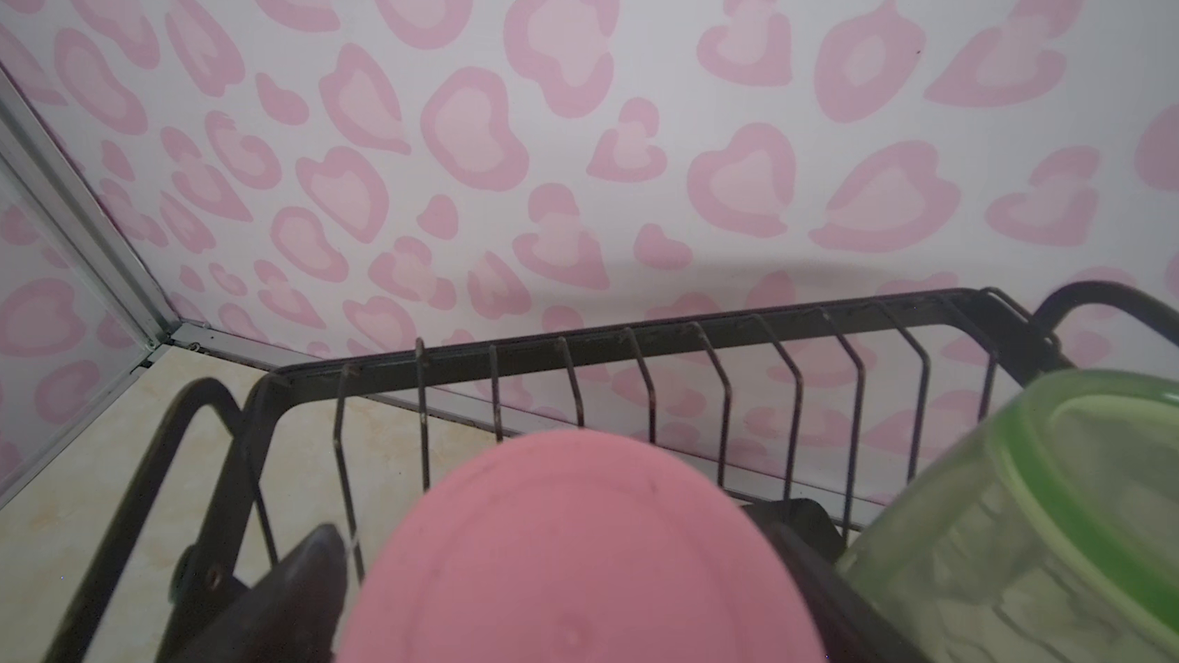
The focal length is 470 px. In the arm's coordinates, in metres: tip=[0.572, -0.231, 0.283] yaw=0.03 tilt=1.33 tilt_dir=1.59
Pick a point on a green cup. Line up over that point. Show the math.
Green cup: pixel (1068, 519)
Spot straight below the gripper: (548, 548)
Gap right in the image ≈ 0.088 m
Gap up in the image ≈ -0.005 m (measured parallel to the ground, though from here the point appears above the landing spot)
Image right, in the arm's axes = (cos(yaw), sin(yaw)) = (cos(0.03), sin(0.03)) = (1.000, 0.030)
Image up, in the arm's axes = (-sin(yaw), cos(yaw)) = (-0.030, 1.000)
Move = gap right × image right + gap up × image up = 0.088 × (1.000, 0.030) + (-0.005) × (-0.030, 1.000) = (0.088, -0.002) m
Goal = tip + move = (0.572, -0.231) + (0.088, -0.002) = (0.660, -0.233) m
Distance to move = √(0.088² + (-0.002)²) = 0.088 m
Lined up already (within 0.02 m)? 0.088 ≥ 0.02, so no
